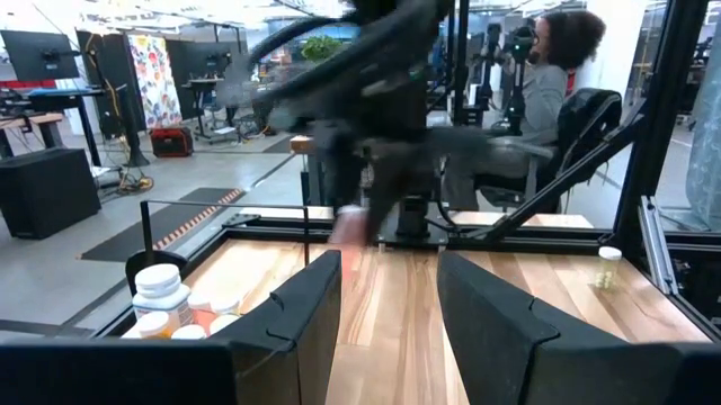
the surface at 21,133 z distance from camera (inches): 118
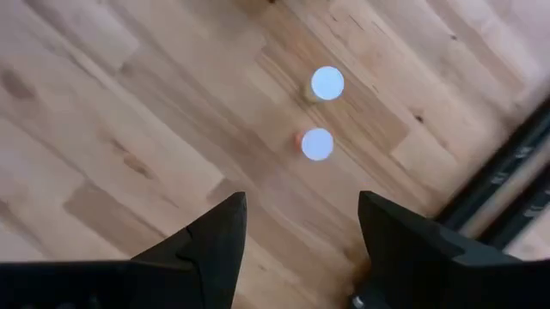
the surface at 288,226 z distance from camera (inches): 11
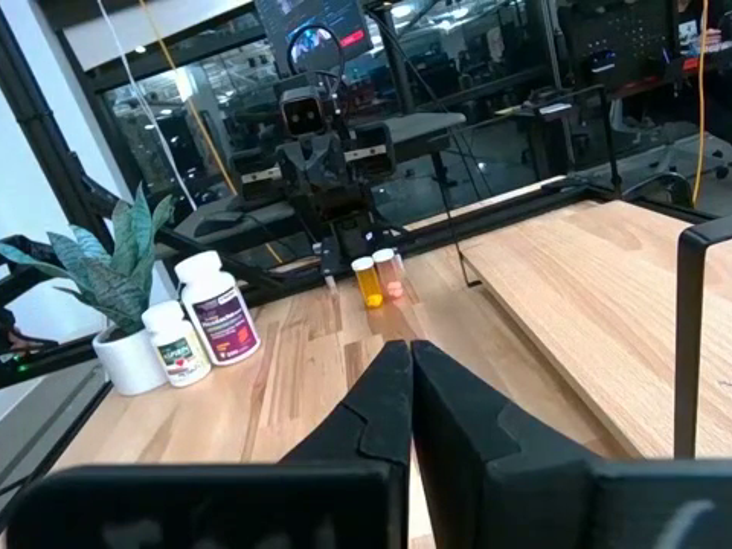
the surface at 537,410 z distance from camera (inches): 14
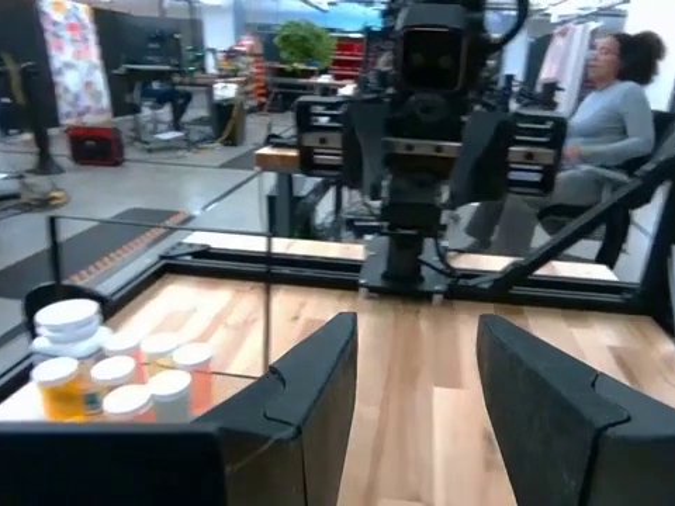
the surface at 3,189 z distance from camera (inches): 142
